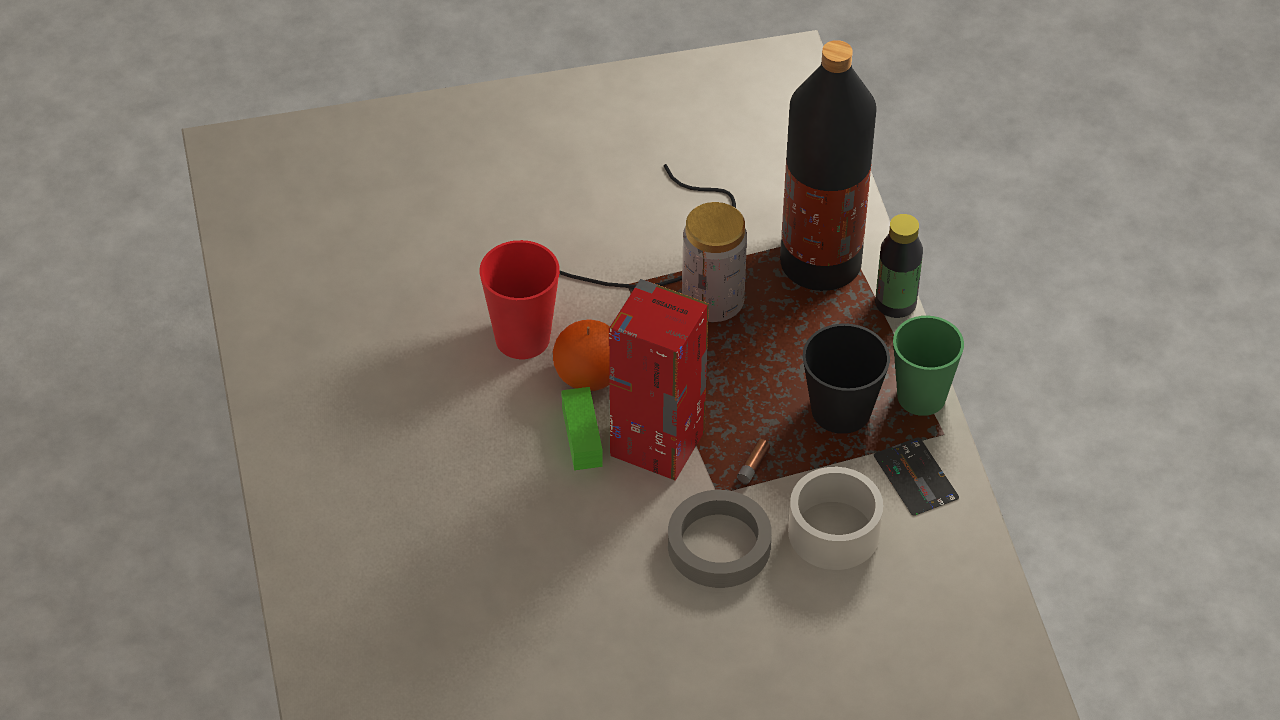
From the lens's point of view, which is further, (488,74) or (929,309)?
(488,74)

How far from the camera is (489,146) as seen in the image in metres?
3.12

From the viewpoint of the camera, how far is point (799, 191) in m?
2.89

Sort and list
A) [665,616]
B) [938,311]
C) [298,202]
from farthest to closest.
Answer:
1. [938,311]
2. [298,202]
3. [665,616]

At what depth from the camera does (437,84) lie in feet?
13.77

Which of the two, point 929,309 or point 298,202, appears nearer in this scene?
point 298,202

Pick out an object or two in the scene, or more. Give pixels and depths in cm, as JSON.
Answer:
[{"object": "bottle", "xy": [899, 268], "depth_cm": 290.3}, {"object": "box", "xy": [658, 378], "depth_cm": 271.2}]

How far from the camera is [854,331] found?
9.337 ft

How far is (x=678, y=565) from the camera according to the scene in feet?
9.01

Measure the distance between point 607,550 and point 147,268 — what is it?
1.40 metres

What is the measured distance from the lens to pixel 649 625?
271.3 centimetres

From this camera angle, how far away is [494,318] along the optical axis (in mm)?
2884

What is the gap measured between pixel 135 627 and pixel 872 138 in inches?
50.01

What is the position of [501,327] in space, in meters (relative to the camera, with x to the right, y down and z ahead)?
(-0.143, -0.033, 2.887)

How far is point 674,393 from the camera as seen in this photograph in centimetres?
271.8

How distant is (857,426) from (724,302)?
0.650 ft

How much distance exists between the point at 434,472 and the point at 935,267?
1318 millimetres

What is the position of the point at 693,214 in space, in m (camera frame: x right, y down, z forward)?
(0.055, -0.150, 2.888)
